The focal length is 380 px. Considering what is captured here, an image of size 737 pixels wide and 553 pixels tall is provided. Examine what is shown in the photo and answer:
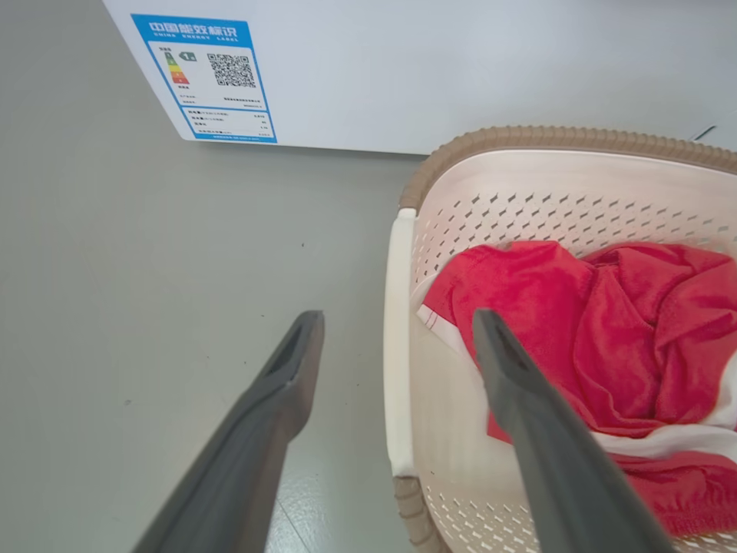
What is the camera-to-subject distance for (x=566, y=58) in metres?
0.26

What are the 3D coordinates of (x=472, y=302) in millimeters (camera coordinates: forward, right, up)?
(290, 82, -20)

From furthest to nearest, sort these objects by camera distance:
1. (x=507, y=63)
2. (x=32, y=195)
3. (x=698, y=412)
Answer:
1. (x=32, y=195)
2. (x=507, y=63)
3. (x=698, y=412)

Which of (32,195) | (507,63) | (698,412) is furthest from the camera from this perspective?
(32,195)

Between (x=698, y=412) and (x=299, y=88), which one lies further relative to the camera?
(x=299, y=88)

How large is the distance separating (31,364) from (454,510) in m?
0.34

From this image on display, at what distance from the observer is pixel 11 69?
0.40 metres

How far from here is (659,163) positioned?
0.23m

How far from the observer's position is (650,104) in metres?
0.29

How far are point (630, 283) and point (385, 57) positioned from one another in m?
0.25

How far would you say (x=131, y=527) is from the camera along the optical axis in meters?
0.27

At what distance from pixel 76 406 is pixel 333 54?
1.080 ft

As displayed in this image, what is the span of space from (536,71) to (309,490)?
359 millimetres

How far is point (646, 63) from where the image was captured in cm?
25.4

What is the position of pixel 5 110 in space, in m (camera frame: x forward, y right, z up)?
(0.386, -0.351, 0.161)

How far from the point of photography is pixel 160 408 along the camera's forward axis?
30.2 cm

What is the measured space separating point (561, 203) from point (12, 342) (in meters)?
0.44

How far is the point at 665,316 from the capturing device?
243 mm

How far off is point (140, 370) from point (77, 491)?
95 mm

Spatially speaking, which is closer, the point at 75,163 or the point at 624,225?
the point at 624,225

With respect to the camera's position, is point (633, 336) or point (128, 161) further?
point (128, 161)

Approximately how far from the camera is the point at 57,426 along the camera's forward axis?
29.5cm

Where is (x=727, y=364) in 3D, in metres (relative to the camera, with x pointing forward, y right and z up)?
(0.211, 0.228, -0.056)
